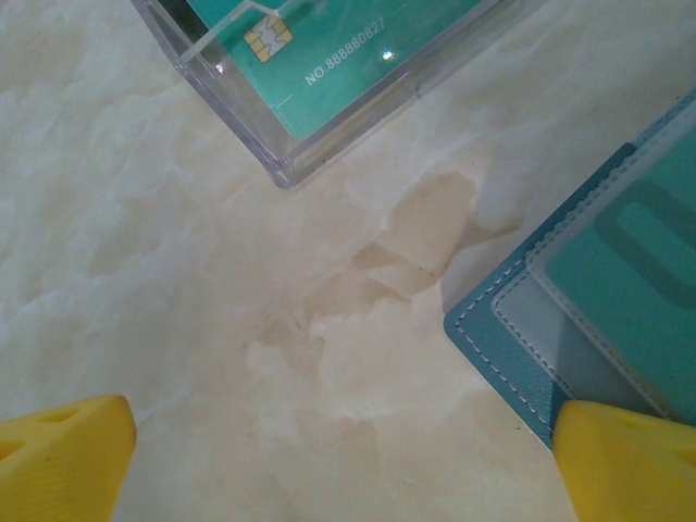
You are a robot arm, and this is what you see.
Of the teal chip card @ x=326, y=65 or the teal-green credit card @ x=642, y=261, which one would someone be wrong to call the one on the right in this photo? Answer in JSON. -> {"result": "the teal chip card"}
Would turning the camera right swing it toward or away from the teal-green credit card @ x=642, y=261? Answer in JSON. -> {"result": "toward"}
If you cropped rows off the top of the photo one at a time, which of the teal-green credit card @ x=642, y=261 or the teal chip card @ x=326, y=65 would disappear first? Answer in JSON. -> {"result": "the teal chip card"}
